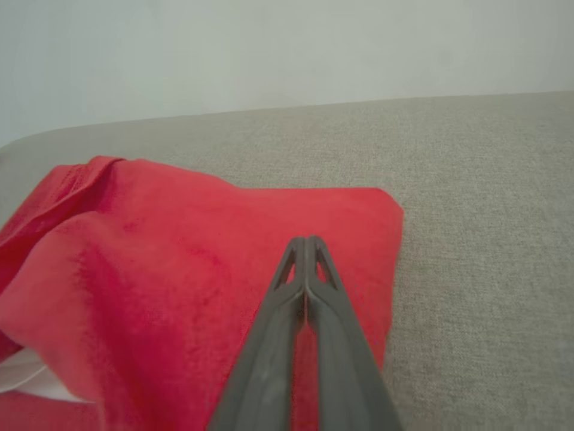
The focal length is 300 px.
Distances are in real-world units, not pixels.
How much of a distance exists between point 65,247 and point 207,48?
1.610 feet

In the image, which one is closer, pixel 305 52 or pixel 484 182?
pixel 484 182

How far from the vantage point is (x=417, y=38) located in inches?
16.83

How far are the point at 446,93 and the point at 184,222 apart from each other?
46.6 cm

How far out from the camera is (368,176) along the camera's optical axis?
0.208m

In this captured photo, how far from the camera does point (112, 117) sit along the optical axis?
2.224ft

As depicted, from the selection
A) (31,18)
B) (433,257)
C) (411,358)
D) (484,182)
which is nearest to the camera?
(411,358)

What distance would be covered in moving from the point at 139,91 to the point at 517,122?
0.641 meters

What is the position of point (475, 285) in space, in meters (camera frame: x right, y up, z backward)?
(0.090, -0.033, -0.130)

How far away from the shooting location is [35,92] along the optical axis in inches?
27.47

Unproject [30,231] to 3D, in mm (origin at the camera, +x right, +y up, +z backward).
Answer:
(-139, -9, -168)

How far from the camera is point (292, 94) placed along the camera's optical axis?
0.535 metres

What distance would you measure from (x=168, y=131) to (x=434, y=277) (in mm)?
334

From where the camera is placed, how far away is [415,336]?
0.393 ft

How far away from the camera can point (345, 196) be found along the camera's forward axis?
15.6 centimetres

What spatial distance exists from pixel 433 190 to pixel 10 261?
0.808 ft

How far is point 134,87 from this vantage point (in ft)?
2.034

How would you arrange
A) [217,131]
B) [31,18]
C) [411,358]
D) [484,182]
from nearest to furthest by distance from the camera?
[411,358] < [484,182] < [217,131] < [31,18]

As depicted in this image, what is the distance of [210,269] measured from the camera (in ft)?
0.467

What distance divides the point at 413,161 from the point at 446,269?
0.333 feet

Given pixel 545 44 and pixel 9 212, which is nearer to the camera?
pixel 9 212

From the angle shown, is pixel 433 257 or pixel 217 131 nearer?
pixel 433 257

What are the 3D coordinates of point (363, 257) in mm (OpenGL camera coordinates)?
(34, -18, -127)
